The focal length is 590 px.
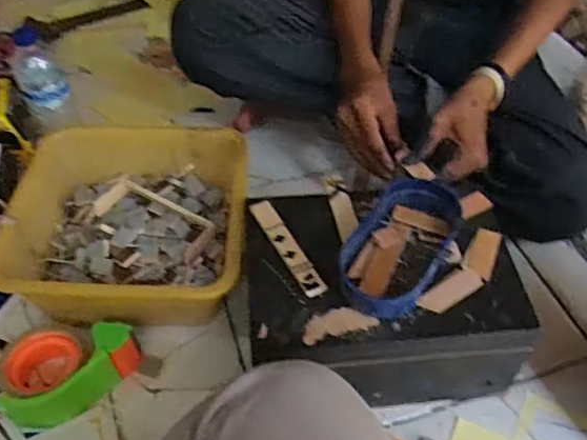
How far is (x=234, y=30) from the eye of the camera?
0.78m

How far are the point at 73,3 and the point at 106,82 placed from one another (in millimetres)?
310

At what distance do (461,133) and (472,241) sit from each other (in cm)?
13.9

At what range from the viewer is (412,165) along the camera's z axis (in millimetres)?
705

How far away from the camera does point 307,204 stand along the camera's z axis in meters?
0.67

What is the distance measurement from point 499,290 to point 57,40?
98.9cm

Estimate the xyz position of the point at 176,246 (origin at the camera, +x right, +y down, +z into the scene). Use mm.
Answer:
(-143, 33, 713)

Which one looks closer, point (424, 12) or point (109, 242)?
point (109, 242)

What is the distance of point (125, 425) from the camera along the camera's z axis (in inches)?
24.82

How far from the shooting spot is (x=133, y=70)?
110.8 centimetres

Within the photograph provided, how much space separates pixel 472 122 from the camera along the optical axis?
27.35 inches

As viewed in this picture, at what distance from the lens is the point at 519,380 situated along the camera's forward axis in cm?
66.5

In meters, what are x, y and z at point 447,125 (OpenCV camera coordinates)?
(0.181, -0.111, 0.688)

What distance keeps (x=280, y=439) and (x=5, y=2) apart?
1202mm

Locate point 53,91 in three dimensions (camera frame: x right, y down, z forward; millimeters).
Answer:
(-324, -173, 793)

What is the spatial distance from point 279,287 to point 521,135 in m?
0.39

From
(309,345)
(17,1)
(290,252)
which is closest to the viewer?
(309,345)

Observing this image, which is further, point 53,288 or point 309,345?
point 53,288

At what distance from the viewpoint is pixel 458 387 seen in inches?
25.47

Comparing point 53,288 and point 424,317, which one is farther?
point 53,288

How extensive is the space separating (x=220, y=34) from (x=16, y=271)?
1.287 ft

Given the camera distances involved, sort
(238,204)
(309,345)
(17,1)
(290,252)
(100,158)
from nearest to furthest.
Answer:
(309,345) → (290,252) → (238,204) → (100,158) → (17,1)

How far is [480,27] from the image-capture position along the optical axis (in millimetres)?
848
